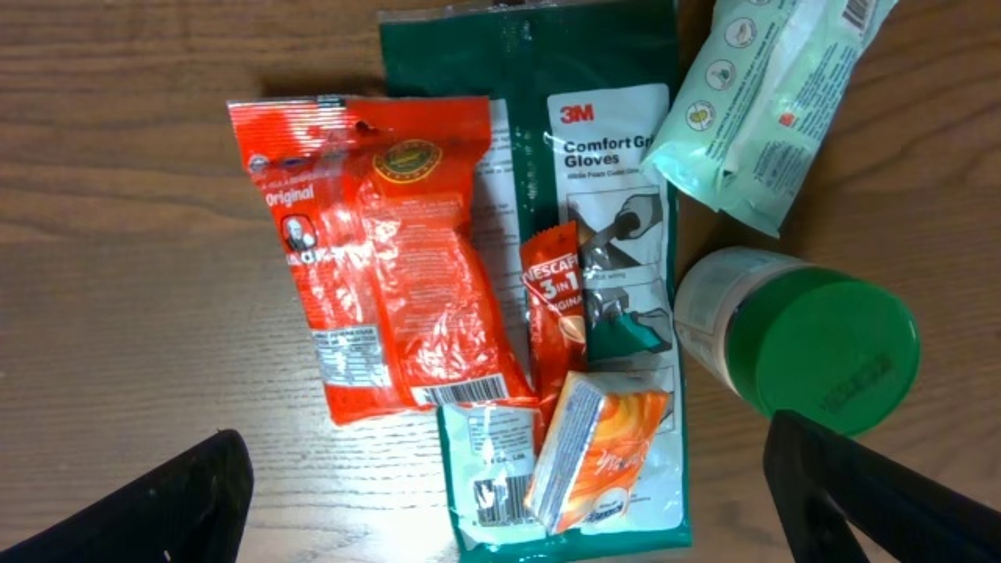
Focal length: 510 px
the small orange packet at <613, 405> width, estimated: 5.0 cm.
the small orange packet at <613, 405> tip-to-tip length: 7.9 cm.
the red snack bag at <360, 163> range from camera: 21.5 cm.
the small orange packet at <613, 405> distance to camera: 22.6 cm.
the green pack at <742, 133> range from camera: 23.2 cm.
